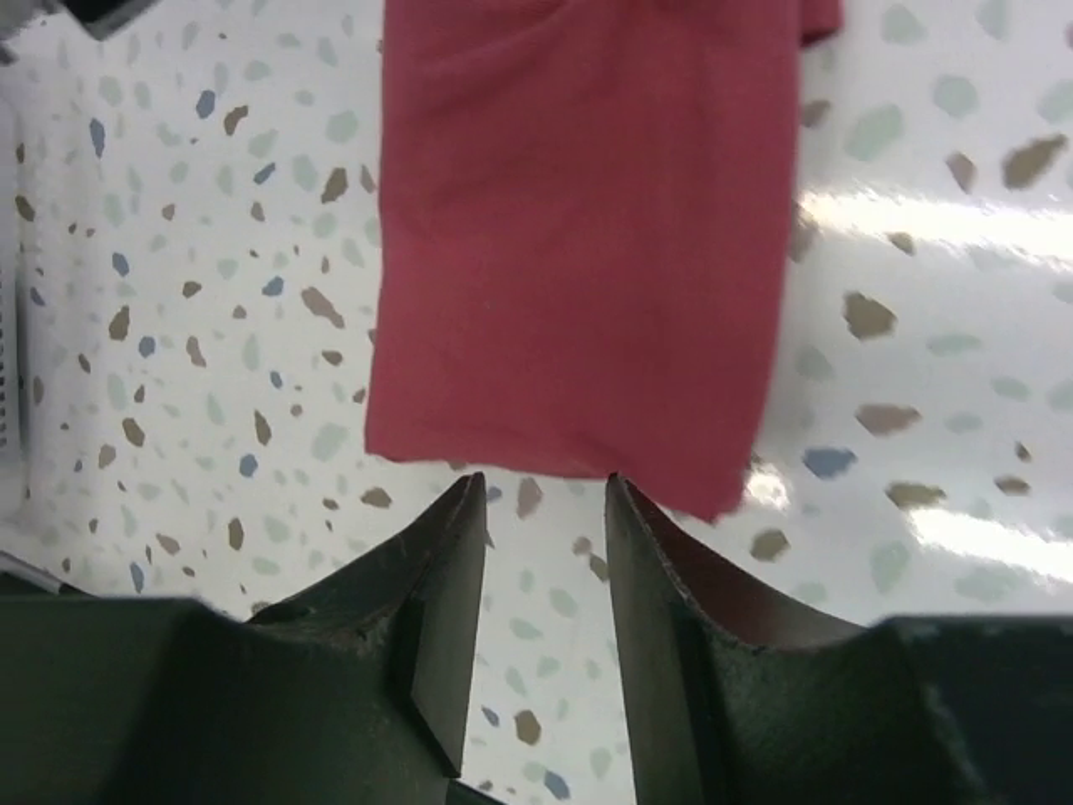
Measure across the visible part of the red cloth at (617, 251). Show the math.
Real size ~ 16.3 cm
Edge pixels: (384, 241), (783, 259)
Size in the image = sqrt((783 - 384)**2 + (259 - 241)**2) = 399 px
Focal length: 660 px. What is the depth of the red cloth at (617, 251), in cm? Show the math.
Depth = focal length * real size / size in the image = 660 * 16.3 / 399 = 27.0 cm
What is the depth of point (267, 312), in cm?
35.2
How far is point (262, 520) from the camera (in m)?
0.38
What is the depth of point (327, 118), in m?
0.32
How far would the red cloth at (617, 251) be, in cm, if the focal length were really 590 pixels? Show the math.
Depth = focal length * real size / size in the image = 590 * 16.3 / 399 = 24.1 cm
